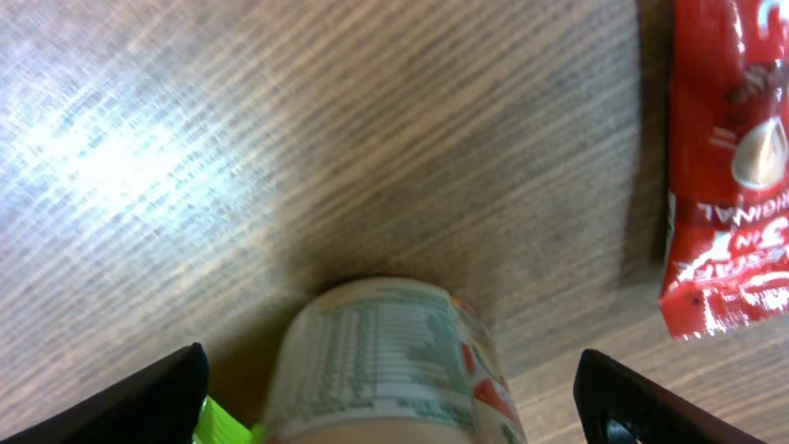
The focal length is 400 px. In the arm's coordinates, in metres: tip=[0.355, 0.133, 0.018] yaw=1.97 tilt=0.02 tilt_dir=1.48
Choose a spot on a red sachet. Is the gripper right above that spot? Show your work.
Red sachet: pixel (727, 260)
Spot straight below the gripper: (388, 291)
Gap right in the picture ≈ 0.085 m
Gap up in the picture ≈ 0.021 m
Picture right, in the arm's axes = (cos(yaw), sin(yaw)) = (cos(1.97), sin(1.97)) = (-0.389, 0.921)
Picture up, in the arm's axes = (-sin(yaw), cos(yaw)) = (-0.921, -0.389)
Move = gap right × picture right + gap up × picture up = 0.085 × (-0.389, 0.921) + 0.021 × (-0.921, -0.389) = (-0.052, 0.070) m
Goal = tip + move = (0.355, 0.133) + (-0.052, 0.070) = (0.303, 0.203) m
Distance to move = √((-0.052)² + 0.070²) = 0.087 m
Lined up (within 0.02 m)? 0.087 ≥ 0.02, so no
